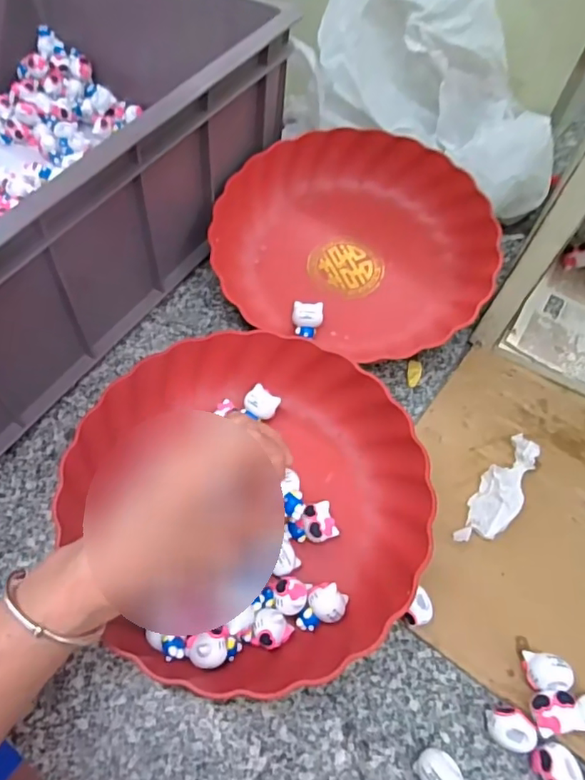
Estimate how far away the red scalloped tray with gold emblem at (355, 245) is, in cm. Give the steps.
Edge pixels: (209, 245), (500, 245)
True size: about 26.5 cm
Apparent size = 500 - 209 = 291 px
Focal length: about 550 px
Depth = focal length * true size / apparent size = 550 * 26.5 / 291 = 50.1 cm
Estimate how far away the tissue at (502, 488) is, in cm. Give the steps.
Edge pixels: (520, 433), (461, 542)
True size: about 8.9 cm
Apparent size = sqrt((520 - 461)^2 + (542 - 433)^2) = 124 px
Depth = focal length * true size / apparent size = 550 * 8.9 / 124 = 39.5 cm
